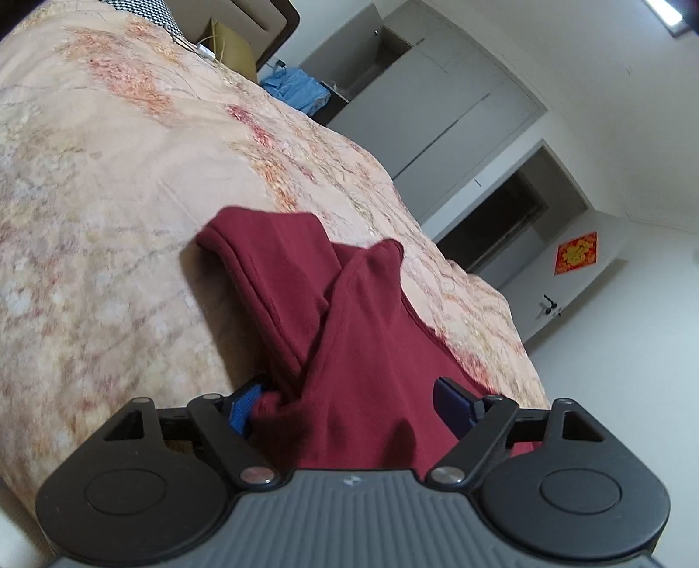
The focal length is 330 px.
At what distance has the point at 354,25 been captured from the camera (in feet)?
6.874

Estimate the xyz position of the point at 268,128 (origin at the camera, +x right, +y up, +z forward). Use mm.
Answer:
(-167, 342, 557)

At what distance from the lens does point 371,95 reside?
8.269ft

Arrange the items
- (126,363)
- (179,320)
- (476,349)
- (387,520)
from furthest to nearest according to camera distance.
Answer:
1. (476,349)
2. (179,320)
3. (126,363)
4. (387,520)

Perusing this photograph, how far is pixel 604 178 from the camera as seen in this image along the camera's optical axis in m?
2.309

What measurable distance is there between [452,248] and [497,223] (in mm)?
751

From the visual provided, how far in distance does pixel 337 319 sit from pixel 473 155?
2942mm

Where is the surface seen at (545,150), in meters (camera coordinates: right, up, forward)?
(1.804, 1.439, 2.431)

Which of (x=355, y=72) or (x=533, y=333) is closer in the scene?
(x=533, y=333)

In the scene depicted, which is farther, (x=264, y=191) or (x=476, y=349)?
(x=476, y=349)

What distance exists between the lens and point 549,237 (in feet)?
11.573

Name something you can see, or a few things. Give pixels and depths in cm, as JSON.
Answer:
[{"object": "bed", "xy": [109, 219], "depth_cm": 12.8}]

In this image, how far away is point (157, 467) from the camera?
0.183 feet

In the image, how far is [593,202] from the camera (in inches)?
95.55

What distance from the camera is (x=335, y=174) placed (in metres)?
0.757

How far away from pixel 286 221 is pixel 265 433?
0.442 ft

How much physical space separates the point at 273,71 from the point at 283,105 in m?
1.539

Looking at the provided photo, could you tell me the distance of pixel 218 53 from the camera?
42.79 inches
